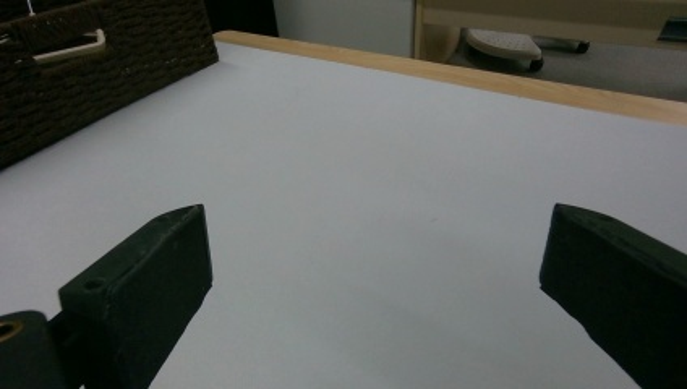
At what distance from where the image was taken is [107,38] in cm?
41.2

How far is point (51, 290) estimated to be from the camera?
0.830 ft

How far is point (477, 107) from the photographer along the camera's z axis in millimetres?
387

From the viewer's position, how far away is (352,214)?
0.938ft

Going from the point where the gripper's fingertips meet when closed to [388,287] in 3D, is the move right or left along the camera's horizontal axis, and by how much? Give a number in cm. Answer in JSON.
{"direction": "right", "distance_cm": 2.2}

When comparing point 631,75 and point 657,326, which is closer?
point 657,326

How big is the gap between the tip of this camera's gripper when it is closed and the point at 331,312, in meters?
0.13

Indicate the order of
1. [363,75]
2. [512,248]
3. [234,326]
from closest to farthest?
[234,326] < [512,248] < [363,75]

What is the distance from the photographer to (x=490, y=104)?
0.39 m

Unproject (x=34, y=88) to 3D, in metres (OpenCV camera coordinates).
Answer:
(-0.325, -0.113, 0.370)

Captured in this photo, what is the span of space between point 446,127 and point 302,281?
22.4cm

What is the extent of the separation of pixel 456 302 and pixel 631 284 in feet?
0.54

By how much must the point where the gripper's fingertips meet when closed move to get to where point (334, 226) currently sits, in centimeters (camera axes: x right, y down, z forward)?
(-1.5, 1.6, 16.6)

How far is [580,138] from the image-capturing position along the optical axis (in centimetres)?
33.2

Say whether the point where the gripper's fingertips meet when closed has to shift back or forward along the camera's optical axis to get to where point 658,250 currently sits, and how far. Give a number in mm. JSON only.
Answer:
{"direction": "back", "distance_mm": 45}

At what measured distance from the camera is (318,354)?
206 millimetres

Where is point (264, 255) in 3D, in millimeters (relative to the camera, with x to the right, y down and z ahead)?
(-57, 45, 262)

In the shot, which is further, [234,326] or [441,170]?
[441,170]

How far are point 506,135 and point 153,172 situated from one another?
0.35m

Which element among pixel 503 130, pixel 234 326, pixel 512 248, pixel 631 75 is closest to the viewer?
pixel 234 326

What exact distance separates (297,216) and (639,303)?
24.2cm

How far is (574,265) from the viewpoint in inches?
3.17

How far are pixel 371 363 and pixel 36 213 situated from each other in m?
0.33

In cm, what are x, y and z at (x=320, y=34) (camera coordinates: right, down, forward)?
(-10.4, -76.1, 166.2)

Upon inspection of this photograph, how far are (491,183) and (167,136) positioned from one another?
0.34 meters

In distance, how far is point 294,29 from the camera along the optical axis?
171.5 centimetres

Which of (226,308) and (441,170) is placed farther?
(441,170)
